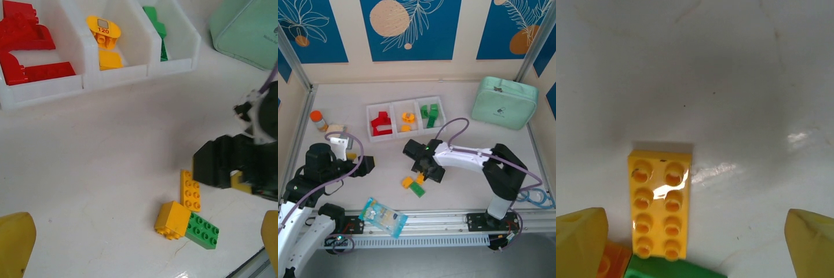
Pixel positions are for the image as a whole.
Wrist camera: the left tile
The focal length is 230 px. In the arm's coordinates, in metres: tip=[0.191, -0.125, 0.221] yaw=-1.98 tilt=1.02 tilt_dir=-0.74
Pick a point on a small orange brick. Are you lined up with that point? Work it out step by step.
Small orange brick: pixel (172, 219)
Where the gripper would land if lowered vertically: (62, 247)
Error right in the image ≈ 0.133 m
Error up in the image ≈ 0.036 m
Image right, in the arm's axes = (cos(yaw), sin(yaw)) = (cos(-1.98), sin(-1.98)) = (-0.398, -0.917)
Image up, in the arm's axes = (-sin(yaw), cos(yaw)) = (0.917, -0.398)
Move = error right × image right + error up × image up = 0.133 × (-0.398, -0.917) + 0.036 × (0.917, -0.398) = (-0.020, -0.136) m
New position = tip + move = (0.191, -0.125) + (-0.020, -0.136) = (0.171, -0.261) m
Length of the move = √((-0.020)² + (-0.136)²) = 0.137 m
Lined up (within 0.02 m)? 0.137 ≥ 0.02, so no
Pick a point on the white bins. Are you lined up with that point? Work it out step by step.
White bins: pixel (45, 95)
Where the gripper would land if lowered vertically: (62, 247)
Error right in the image ≈ -0.055 m
Error up in the image ≈ 0.174 m
Image right, in the arm's axes = (cos(yaw), sin(yaw)) = (cos(-1.98), sin(-1.98)) = (-0.398, -0.917)
Image up, in the arm's axes = (-sin(yaw), cos(yaw)) = (0.917, -0.398)
Move = error right × image right + error up × image up = -0.055 × (-0.398, -0.917) + 0.174 × (0.917, -0.398) = (0.181, -0.019) m
New position = tip + move = (0.191, -0.125) + (0.181, -0.019) = (0.372, -0.144) m
Length of the move = √(0.181² + (-0.019)²) = 0.182 m
Lined up (within 0.02 m)? 0.182 ≥ 0.02, so no
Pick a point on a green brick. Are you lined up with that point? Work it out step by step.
Green brick: pixel (202, 230)
Where the gripper would land if lowered vertically: (62, 247)
Error right in the image ≈ 0.189 m
Error up in the image ≈ 0.024 m
Image right, in the arm's axes = (cos(yaw), sin(yaw)) = (cos(-1.98), sin(-1.98)) = (-0.398, -0.917)
Image up, in the arm's axes = (-sin(yaw), cos(yaw)) = (0.917, -0.398)
Move = error right × image right + error up × image up = 0.189 × (-0.398, -0.917) + 0.024 × (0.917, -0.398) = (-0.053, -0.183) m
New position = tip + move = (0.191, -0.125) + (-0.053, -0.183) = (0.138, -0.308) m
Length of the move = √((-0.053)² + (-0.183)²) = 0.191 m
Lined up (within 0.02 m)? 0.191 ≥ 0.02, so no
